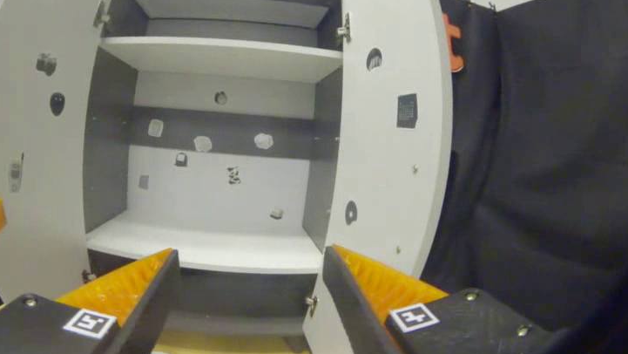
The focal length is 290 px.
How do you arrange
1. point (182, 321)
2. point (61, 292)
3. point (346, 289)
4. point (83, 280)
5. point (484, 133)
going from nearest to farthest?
point (346, 289)
point (61, 292)
point (83, 280)
point (182, 321)
point (484, 133)

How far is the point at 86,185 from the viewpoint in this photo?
410 millimetres

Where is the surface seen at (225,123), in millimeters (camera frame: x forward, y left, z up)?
(696, 234, 160)

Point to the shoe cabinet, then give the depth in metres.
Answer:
[220, 120], 0.692 metres

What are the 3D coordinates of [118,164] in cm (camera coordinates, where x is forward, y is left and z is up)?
(56.5, 48.1, 2.0)

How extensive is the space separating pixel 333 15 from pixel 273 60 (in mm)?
188

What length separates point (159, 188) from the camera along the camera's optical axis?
68.1 cm

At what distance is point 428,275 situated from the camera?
1.12 m

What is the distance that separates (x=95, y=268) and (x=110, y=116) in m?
0.40

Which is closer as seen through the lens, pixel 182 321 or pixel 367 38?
pixel 367 38

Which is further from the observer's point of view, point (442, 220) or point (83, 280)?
point (442, 220)

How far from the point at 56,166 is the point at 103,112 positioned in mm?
213

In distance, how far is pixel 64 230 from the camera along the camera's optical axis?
0.32m

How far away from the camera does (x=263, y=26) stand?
0.64 m

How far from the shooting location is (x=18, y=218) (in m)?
0.20

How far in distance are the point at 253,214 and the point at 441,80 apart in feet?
2.12

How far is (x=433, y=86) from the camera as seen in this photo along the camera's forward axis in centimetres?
23.9

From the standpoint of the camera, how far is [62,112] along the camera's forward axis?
0.28 m
